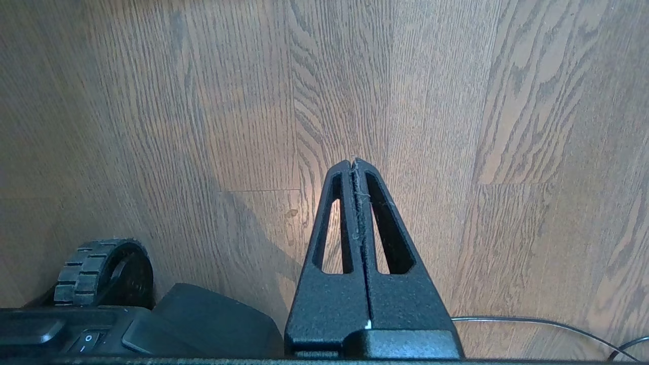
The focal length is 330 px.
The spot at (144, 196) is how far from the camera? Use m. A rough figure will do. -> The spot at (144, 196) sits about 0.49 metres away.
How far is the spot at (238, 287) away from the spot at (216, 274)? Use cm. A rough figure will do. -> They're about 4 centimetres apart.
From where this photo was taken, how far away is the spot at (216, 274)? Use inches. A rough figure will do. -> That's 22 inches.
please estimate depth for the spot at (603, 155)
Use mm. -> About 454 millimetres.
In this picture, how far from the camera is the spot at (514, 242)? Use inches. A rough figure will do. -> Looks like 20 inches.
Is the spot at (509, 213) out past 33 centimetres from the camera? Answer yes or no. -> Yes
